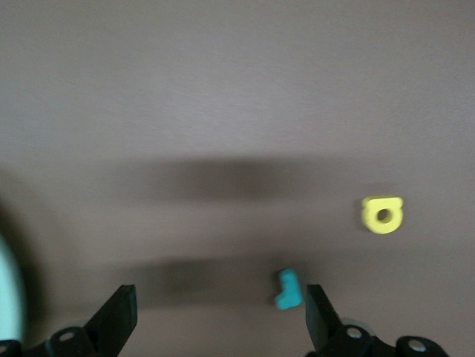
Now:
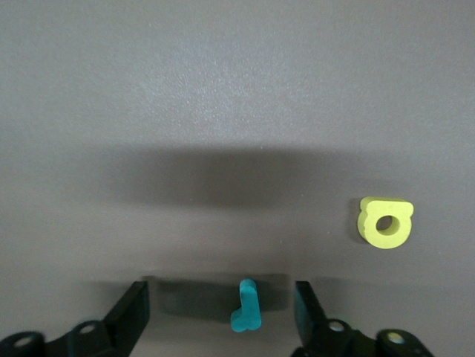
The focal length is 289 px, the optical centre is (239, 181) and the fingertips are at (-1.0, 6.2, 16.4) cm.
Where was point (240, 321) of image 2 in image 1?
[284, 301]
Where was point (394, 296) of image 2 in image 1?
[396, 269]
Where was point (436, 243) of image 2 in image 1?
[424, 225]
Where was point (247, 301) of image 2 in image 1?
[288, 286]
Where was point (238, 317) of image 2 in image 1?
[282, 298]
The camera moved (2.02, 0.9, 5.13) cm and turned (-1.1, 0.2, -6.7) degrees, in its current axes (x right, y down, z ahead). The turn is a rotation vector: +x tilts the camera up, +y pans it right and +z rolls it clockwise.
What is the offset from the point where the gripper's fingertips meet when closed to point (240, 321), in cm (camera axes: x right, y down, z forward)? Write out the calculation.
Match in image 1: (284, 301)
Lens distortion: small
With the camera's turn undone = (284, 301) rotated by (1.1, -0.2, 6.7) degrees = (269, 299)
Disparity in x = 269 - 240 = 29 px
Pixels from centre = 269 - 239 = 30 px
Depth = (focal length * move right - pixels from centre * move ahead) / disparity = (289 * 2.02 - 30 * 5.13) / 29 = (583.78 - 153.9) / 29 = 429.88 / 29 = 14.8 cm
Right of the camera = (x - centre x) * depth / focal length = (240 - 239) * 14.8 / 289 = 0.1 cm
Down from the camera = (y - centre y) * depth / focal length = (321 - 181) * 14.8 / 289 = 7.2 cm
From the fingertips = (right, down, depth) - fingertips = (0.1, 7.2, 14.8) - (-1.0, 6.2, 16.4) = (1.1, 1.0, -1.6) cm
Between the fingers? yes
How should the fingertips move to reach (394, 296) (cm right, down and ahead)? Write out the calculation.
Match in image 1: (396, 269)
Lens distortion: small
With the camera's turn undone = (396, 269) rotated by (1.1, -0.2, 6.7) degrees = (383, 280)
Disparity in y = 280 - 296 = -16 px
Pixels from centre = 280 - 181 = 99 px
Depth = (focal length * move down - pixels from centre * move ahead) / disparity = (289 * 0.9 - 99 * 5.13) / (-16) = (260.1 - 507.87) / (-16) = -247.77 / (-16) = 15.5 cm
Right of the camera = (x - centre x) * depth / focal length = (394 - 239) * 15.5 / 289 = 8.3 cm
Down from the camera = (y - centre y) * depth / focal length = (296 - 181) * 15.5 / 289 = 6.2 cm
From the fingertips = (right, down, depth) - fingertips = (8.3, 6.2, 15.5) - (-1.0, 6.2, 16.4) = (9.3, 0.0, -0.9) cm
Between the fingers? no
